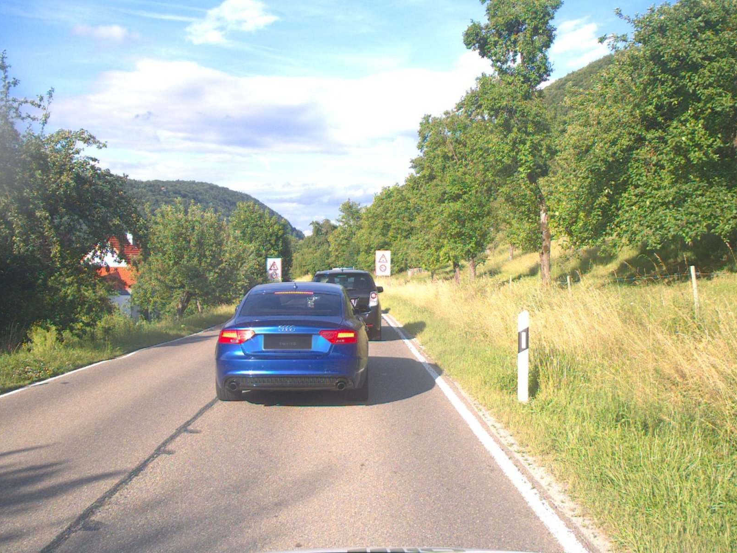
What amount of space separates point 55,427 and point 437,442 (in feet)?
12.8

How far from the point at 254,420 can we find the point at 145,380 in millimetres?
3717

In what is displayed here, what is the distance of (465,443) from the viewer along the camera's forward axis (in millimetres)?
6886

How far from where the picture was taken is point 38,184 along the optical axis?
61.7 feet

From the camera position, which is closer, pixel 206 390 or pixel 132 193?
pixel 206 390

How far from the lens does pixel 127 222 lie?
22.4 m

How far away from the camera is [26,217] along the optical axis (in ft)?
69.5

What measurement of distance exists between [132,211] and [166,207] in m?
21.2

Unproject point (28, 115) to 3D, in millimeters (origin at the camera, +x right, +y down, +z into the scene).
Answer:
(-8719, -3920, 19011)

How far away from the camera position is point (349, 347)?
8.13 metres

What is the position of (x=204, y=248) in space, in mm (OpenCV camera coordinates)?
(-8855, -1447, 40233)

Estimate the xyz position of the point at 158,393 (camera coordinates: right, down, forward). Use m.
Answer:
(-2.74, 1.46, 9.71)

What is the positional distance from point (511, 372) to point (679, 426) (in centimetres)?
362

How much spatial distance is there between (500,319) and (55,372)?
8.93 metres

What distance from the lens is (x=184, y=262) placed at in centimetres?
3974

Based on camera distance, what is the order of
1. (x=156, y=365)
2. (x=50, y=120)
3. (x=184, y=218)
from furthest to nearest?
1. (x=184, y=218)
2. (x=50, y=120)
3. (x=156, y=365)

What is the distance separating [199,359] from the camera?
44.8 ft

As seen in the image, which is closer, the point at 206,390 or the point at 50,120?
the point at 206,390

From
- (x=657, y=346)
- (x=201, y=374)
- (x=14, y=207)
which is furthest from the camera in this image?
(x=14, y=207)

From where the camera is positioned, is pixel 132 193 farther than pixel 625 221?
Yes

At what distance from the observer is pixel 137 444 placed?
6795mm

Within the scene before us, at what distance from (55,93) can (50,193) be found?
3.40 metres

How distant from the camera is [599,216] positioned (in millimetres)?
17840
